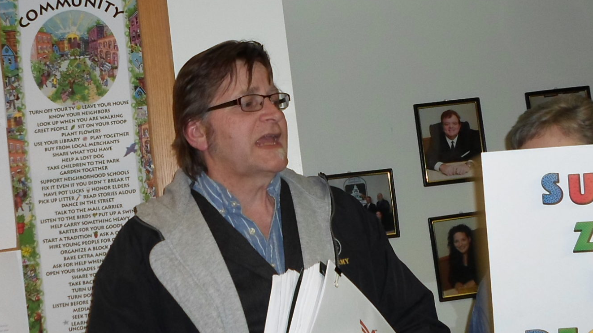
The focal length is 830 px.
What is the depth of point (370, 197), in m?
2.747
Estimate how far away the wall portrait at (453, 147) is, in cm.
279.9
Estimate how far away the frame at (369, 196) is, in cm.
275.7
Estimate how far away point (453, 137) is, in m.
2.789
